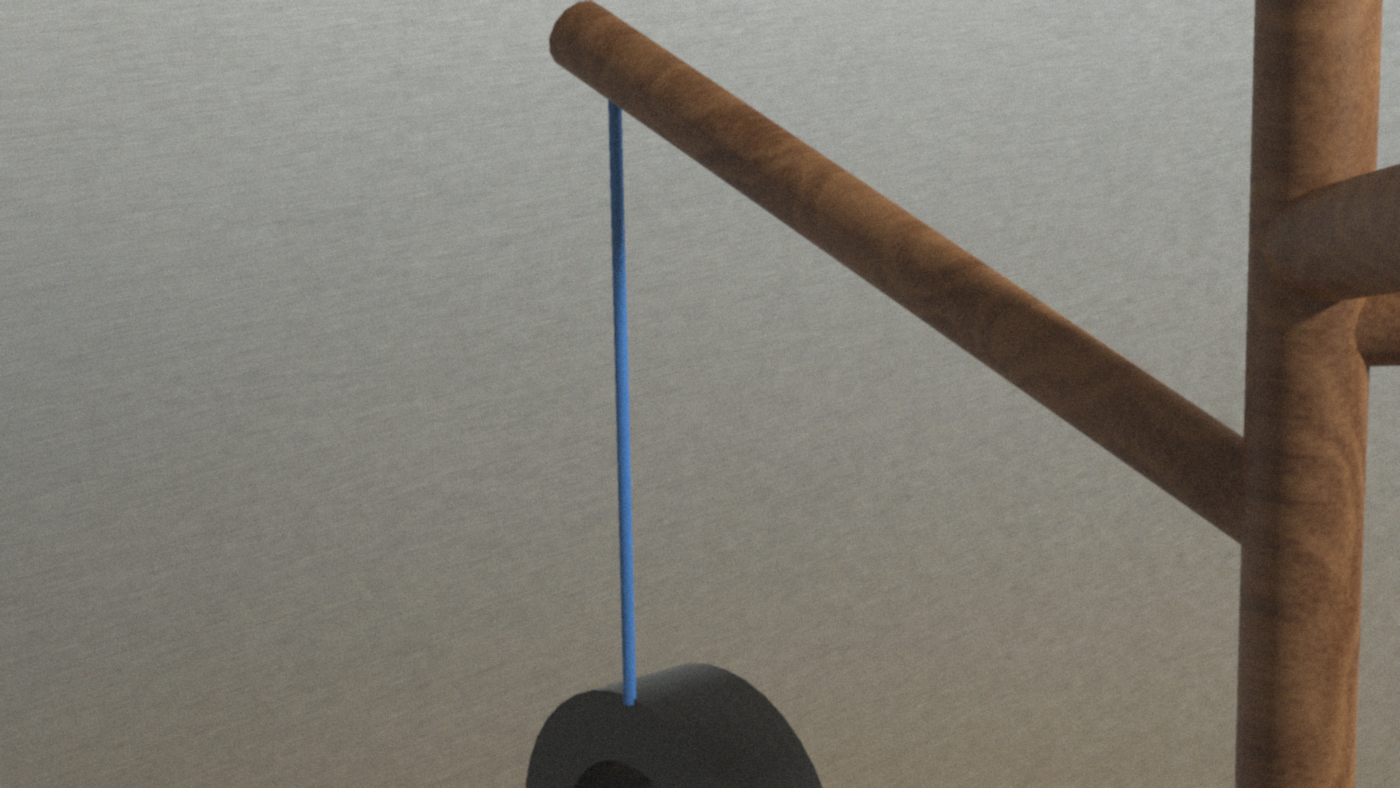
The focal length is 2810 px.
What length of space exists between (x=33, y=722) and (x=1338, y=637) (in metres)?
0.447

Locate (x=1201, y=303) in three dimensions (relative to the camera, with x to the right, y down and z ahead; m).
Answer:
(0.199, -0.036, 1.117)

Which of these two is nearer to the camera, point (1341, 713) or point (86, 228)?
point (1341, 713)

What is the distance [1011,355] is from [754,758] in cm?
9.8

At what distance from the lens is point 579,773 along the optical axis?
0.435 metres

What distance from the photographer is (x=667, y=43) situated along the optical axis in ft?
2.772

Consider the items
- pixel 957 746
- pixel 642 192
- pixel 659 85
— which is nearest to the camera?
pixel 659 85

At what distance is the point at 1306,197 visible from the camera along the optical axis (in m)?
0.300

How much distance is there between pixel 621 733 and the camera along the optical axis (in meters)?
0.425

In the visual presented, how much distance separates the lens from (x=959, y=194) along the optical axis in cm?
97.5

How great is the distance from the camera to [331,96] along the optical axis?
743 millimetres

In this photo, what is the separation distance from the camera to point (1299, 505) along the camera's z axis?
0.313 m

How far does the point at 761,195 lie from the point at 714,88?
2.0cm

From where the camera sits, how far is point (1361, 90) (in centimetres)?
30.4

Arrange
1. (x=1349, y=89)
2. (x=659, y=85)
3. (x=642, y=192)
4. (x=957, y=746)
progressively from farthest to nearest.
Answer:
1. (x=957, y=746)
2. (x=642, y=192)
3. (x=659, y=85)
4. (x=1349, y=89)

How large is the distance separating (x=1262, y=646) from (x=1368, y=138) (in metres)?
0.059

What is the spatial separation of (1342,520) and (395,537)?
495mm

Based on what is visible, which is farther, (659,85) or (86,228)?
(86,228)

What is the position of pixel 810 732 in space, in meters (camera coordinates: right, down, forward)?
(0.037, 0.114, 0.948)

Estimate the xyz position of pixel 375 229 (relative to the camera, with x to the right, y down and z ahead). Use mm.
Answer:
(-88, -45, 761)

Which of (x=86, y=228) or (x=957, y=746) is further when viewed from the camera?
(x=957, y=746)

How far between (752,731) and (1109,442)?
0.105m

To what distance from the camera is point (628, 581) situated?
1.369 feet
